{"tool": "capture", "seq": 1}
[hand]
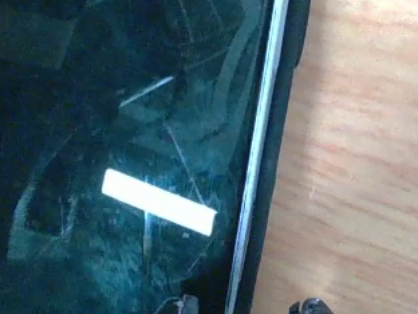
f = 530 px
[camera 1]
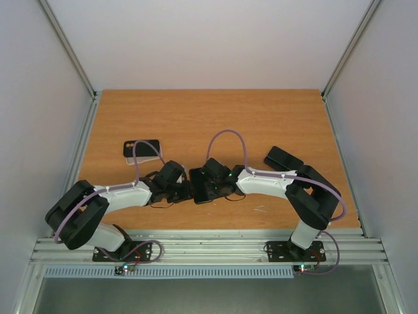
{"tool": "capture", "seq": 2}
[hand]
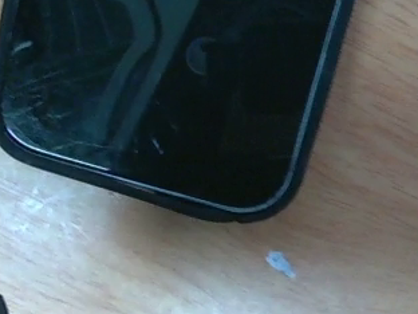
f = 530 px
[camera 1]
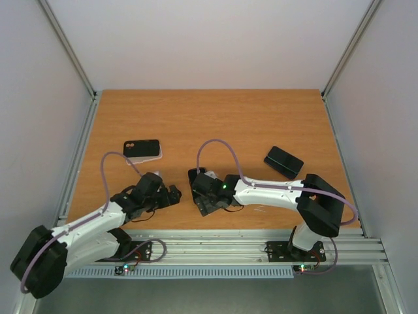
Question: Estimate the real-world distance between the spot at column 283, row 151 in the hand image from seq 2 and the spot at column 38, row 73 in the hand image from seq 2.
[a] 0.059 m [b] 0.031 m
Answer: a

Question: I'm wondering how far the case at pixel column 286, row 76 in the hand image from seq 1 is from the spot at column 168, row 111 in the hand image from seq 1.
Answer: 0.023 m.

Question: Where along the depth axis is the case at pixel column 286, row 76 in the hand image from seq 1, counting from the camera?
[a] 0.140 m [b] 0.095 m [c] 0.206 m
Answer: b

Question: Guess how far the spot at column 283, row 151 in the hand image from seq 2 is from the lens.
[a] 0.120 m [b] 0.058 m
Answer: a

